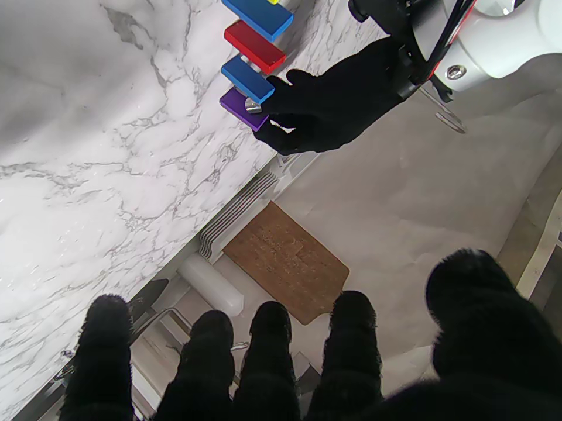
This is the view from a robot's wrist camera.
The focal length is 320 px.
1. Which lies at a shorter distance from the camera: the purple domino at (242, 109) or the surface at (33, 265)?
The surface at (33, 265)
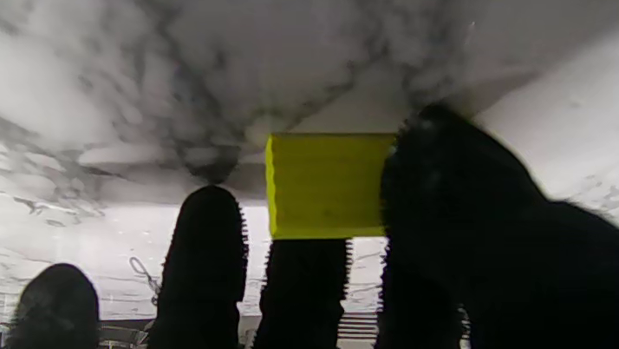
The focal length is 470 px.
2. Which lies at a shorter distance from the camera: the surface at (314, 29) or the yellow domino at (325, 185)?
The surface at (314, 29)
